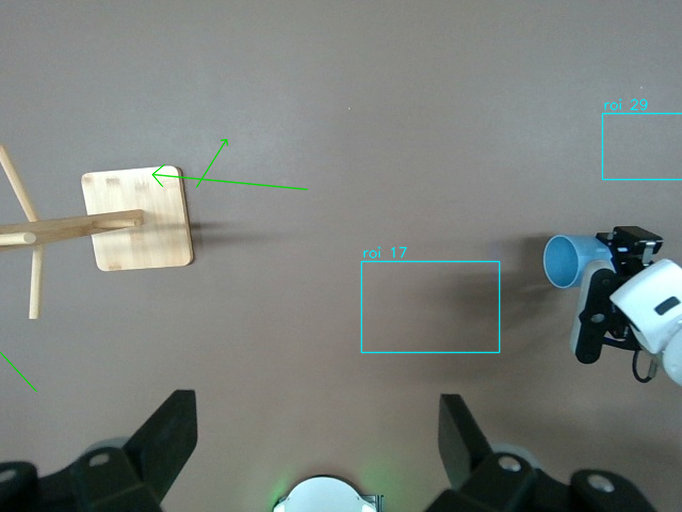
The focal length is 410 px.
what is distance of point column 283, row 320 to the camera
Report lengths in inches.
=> ~27.2 inches
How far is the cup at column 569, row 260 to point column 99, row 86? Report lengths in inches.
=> ~28.5 inches
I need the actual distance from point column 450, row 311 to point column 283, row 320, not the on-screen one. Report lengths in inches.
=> ~10.8 inches
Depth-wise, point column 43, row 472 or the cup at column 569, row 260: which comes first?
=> the cup at column 569, row 260
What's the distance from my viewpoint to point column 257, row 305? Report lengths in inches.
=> ~27.1 inches
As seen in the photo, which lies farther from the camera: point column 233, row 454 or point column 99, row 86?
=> point column 233, row 454
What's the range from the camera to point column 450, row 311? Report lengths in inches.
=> ~26.7 inches
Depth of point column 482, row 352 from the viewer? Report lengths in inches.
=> ~27.1 inches
